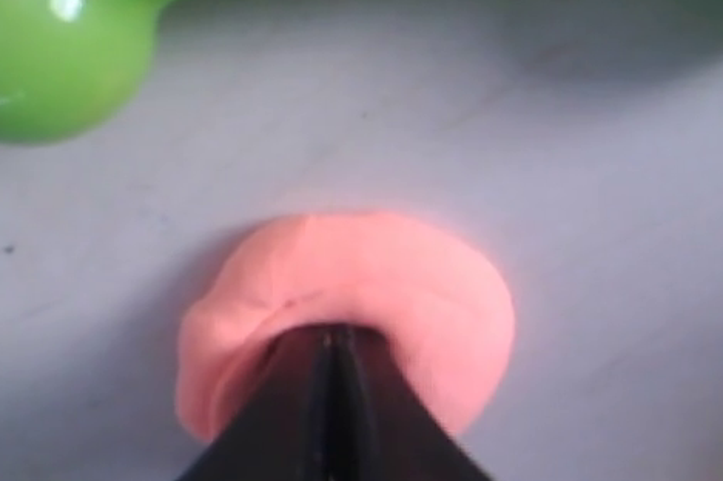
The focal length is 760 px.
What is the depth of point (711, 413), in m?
0.120
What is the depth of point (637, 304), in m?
0.111
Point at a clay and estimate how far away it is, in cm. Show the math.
Location: (437, 302)
Endpoints: (179, 329), (515, 320)
Span in the image = √((515 - 179)² + (329 - 320)²) = 336 px
Actual span ≈ 4.7 cm
Depth = focal length × actual span / span in the image = 760 × 4.7 / 336 = 10.6 cm
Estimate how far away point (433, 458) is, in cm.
7.9
